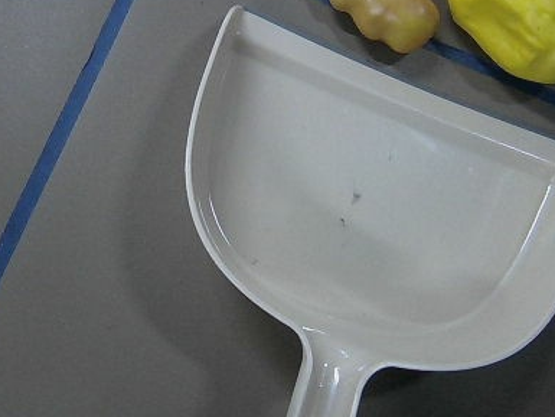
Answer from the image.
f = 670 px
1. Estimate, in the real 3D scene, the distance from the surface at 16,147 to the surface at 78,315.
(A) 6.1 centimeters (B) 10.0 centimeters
B
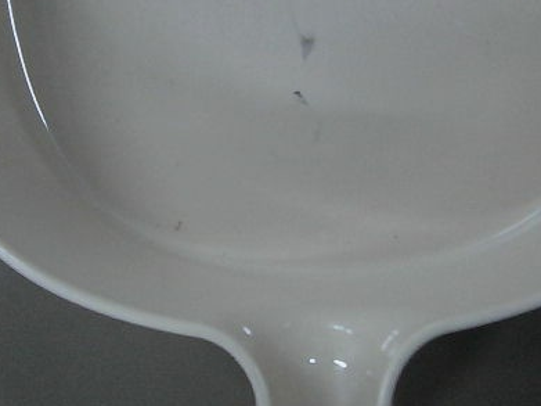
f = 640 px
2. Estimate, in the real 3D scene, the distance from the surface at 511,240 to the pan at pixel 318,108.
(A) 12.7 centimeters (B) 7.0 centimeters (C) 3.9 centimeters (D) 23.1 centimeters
B
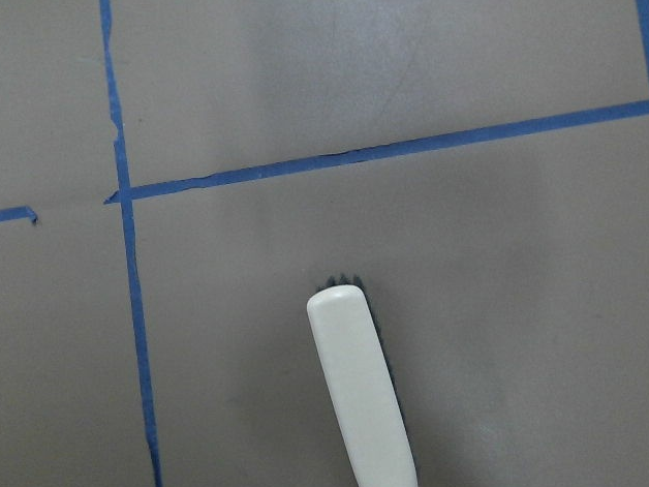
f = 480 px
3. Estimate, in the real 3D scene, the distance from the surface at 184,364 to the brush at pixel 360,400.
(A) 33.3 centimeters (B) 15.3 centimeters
B
